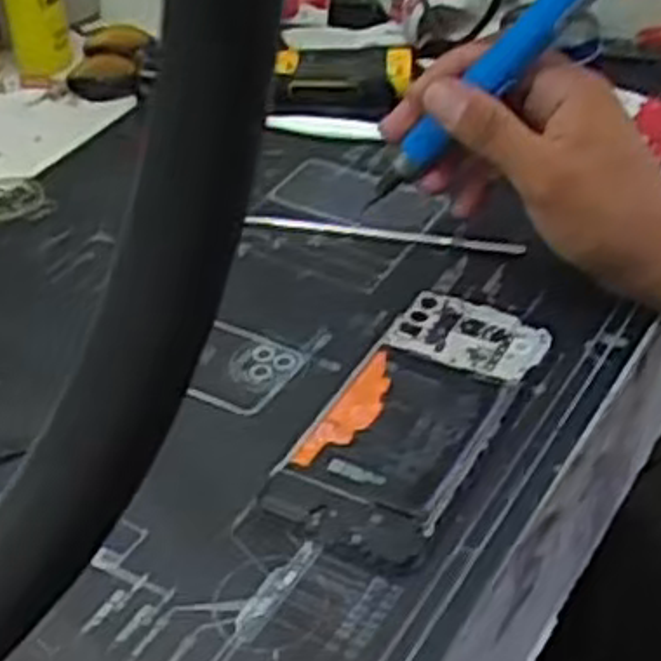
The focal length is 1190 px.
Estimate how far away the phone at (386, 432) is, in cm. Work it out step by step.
Edge pixels: (478, 303), (324, 548)
Real size across the line of sight ≈ 12.2 cm
Size in the image = √((478 − 324)² + (548 − 303)²) = 289 px
Depth = focal length × real size / size in the image = 1190 × 12.2 / 289 = 50.2 cm
